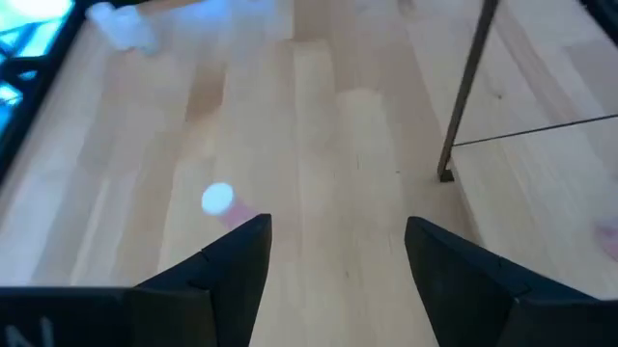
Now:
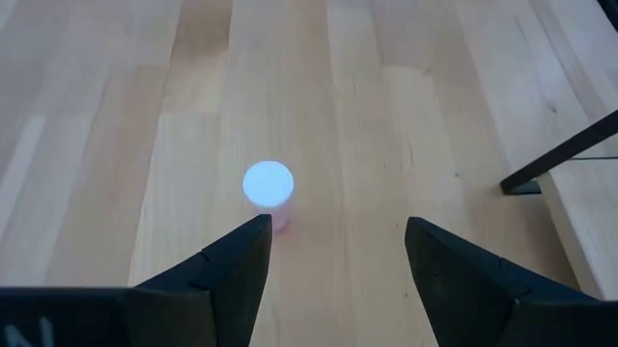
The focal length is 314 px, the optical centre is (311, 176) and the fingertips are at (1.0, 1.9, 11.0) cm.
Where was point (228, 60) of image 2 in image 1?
[222, 114]
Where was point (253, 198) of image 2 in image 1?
[209, 210]
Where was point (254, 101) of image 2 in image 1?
[238, 141]
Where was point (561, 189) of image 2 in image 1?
[460, 173]
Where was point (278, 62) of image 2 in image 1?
[257, 107]
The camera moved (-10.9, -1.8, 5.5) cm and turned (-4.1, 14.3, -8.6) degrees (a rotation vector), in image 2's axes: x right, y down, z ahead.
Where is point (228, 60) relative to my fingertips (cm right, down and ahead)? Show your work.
In image 1: (222, 114)
Lens distortion: small
Without the rotation = (222, 114) rotated by (4.1, -14.3, 8.6) degrees = (140, 61)
Parallax in x = 140 − 228 = -88 px
Pixels from centre = 140 − 311 = -171 px
Depth = (focal length × move right − pixels from centre × move ahead) ÷ parallax = (314 × (-10.9) − (-171) × 5.5) ÷ (-88) = (-3422.6 − (-940.5)) ÷ (-88) = -2482.1 ÷ (-88) = 28.2 cm
Right of the camera ≈ -7.6 cm
Down from the camera ≈ -10.6 cm
From the fingertips = (right, down, depth) − fingertips = (-7.6, -10.6, 28.2) − (1.0, 1.9, 11.0) = (-8.6, -12.5, 17.2) cm
Between the fingers? no
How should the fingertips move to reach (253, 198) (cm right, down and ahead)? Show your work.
In image 1: (209, 210)
Lens distortion: small
Without the rotation = (209, 210) rotated by (4.1, -14.3, 8.6) degrees = (110, 166)
Parallax in x = 110 − 253 = -143 px
Pixels from centre = 110 − 311 = -201 px
Depth = (focal length × move right − pixels from centre × move ahead) ÷ parallax = (314 × (-10.9) − (-201) × 5.5) ÷ (-143) = (-3422.6 − (-1105.5)) ÷ (-143) = -2317.1 ÷ (-143) = 16.2 cm
Right of the camera = (x − centre x) × depth ÷ focal length = (253 − 311) × 16.2 ÷ 314 = -3.0 cm
Down from the camera = (y − centre y) × depth ÷ focal length = (198 − 176) × 16.2 ÷ 314 = 1.1 cm
From the fingertips = (right, down, depth) − fingertips = (-3.0, 1.1, 16.2) − (1.0, 1.9, 11.0) = (-4.0, -0.8, 5.2) cm
Between the fingers? no
